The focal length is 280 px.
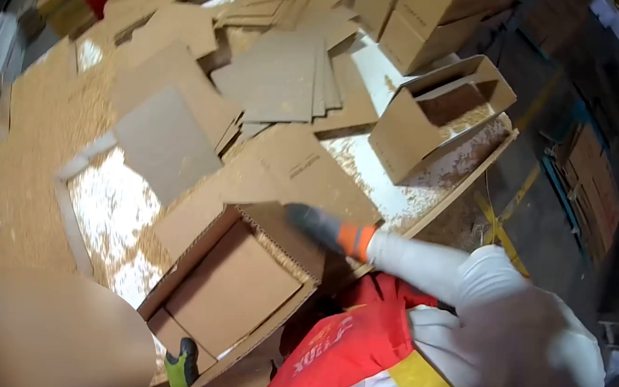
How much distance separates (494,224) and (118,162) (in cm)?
203.8

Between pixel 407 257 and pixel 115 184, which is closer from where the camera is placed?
pixel 407 257

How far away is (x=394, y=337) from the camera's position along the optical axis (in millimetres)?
235

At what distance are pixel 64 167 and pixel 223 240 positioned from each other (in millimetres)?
584

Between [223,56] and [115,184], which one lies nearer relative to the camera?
[115,184]

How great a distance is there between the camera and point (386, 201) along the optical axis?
67.6 cm

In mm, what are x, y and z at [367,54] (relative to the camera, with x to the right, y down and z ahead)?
(181, -417, 773)

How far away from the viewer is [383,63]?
0.780m

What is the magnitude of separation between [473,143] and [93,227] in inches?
43.96

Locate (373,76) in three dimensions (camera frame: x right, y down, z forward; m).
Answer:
(0.190, -0.334, 0.758)

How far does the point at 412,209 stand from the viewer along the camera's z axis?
673mm

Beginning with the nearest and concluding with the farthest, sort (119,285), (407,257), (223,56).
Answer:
1. (407,257)
2. (119,285)
3. (223,56)

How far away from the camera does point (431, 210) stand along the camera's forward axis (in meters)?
0.679

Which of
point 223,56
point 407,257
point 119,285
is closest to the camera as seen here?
point 407,257

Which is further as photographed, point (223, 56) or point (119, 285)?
point (223, 56)

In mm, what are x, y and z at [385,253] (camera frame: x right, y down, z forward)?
(118, 95, 425)

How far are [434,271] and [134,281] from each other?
0.655 metres

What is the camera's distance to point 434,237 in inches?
61.01

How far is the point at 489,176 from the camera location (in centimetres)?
171.4

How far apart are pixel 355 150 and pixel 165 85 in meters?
0.498

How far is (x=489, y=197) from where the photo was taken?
1691 mm

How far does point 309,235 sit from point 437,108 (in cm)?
42.0

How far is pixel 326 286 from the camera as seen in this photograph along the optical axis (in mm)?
598
